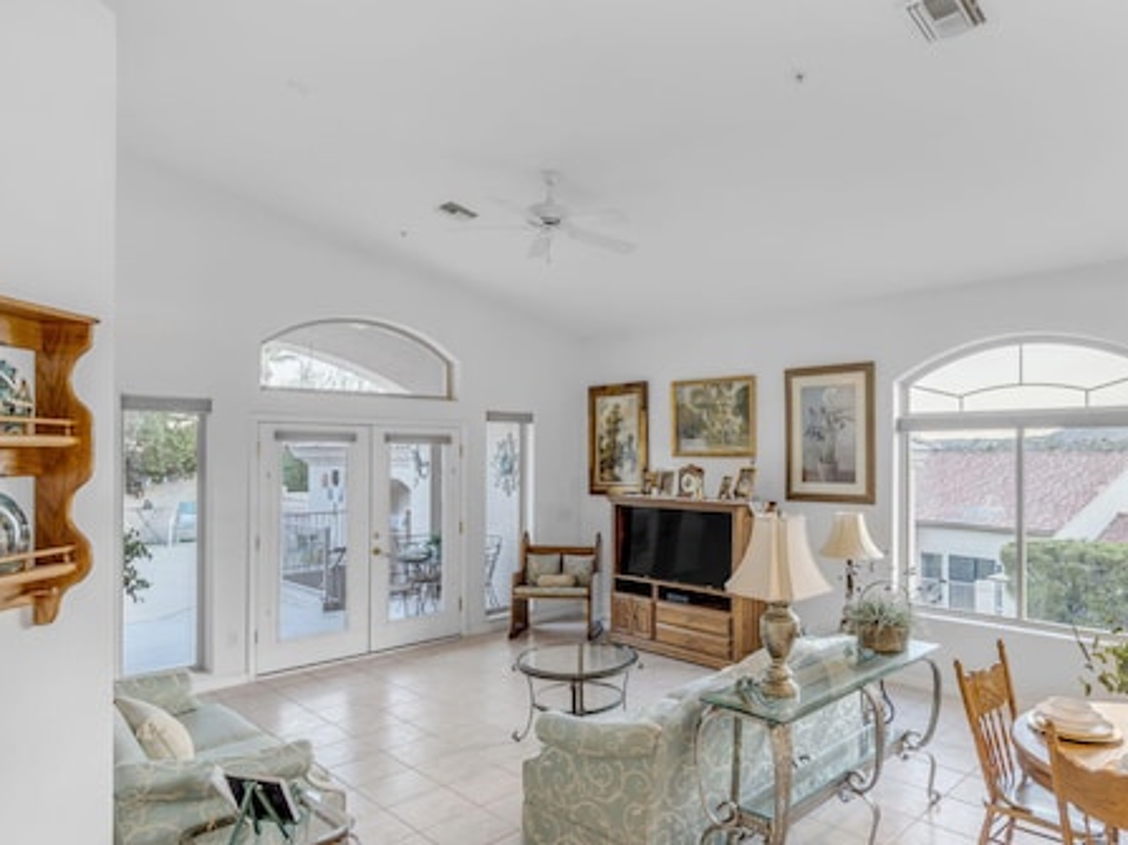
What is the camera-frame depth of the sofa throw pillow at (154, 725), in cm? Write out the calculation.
Opposite edges: (115, 698), (194, 756)
Physical span across the line of sight ~ 41.0 cm
Span in the image = sqrt((194 - 115)**2 + (756 - 698)**2) = 98 px
Focal length ~ 770 px
Distance from the camera = focal length * physical span / span in the image = 770 * 41.0 / 98 = 322.1 cm
